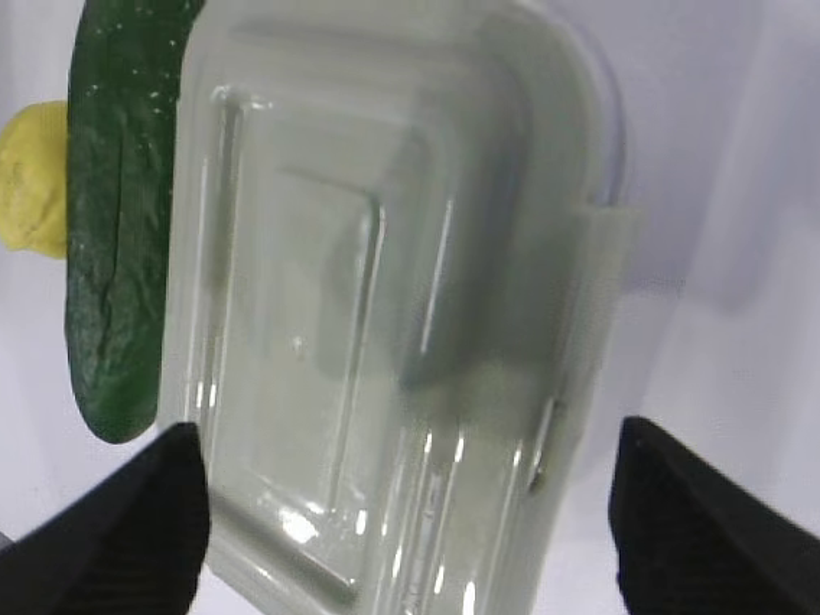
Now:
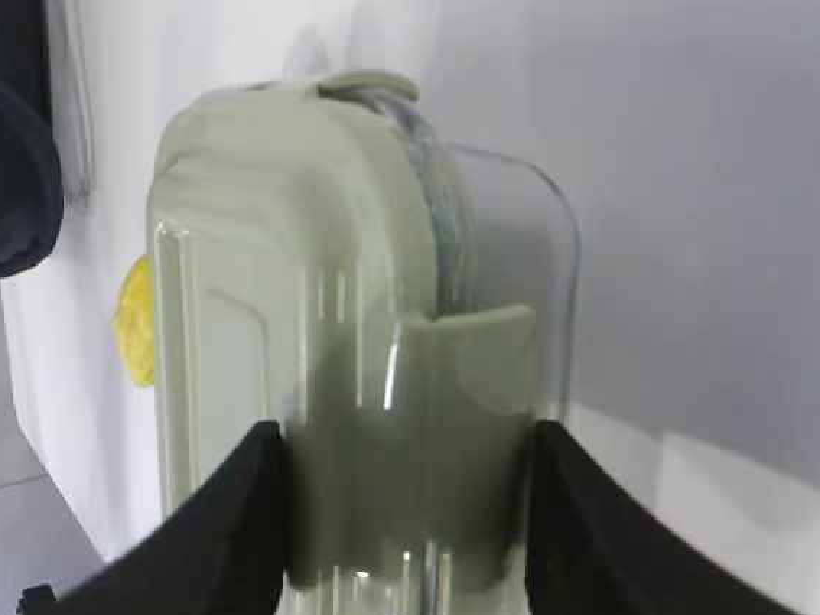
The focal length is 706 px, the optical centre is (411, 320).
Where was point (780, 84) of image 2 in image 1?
out of view
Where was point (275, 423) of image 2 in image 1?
moved
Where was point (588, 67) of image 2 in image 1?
out of view
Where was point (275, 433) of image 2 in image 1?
on the gripper
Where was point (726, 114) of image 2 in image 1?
out of view
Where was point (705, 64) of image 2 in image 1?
out of view
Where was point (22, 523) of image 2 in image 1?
out of view
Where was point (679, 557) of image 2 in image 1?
on the gripper
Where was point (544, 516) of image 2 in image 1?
on the gripper
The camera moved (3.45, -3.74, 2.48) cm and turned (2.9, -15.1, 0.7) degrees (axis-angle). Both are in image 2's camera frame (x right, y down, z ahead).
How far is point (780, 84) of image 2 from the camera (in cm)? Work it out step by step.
Match in image 1: out of view, so can't triangulate
Estimated depth: about 10.8 cm
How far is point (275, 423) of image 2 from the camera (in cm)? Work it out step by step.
Match in image 1: it moved, so can't triangulate
Estimated depth: about 11.6 cm
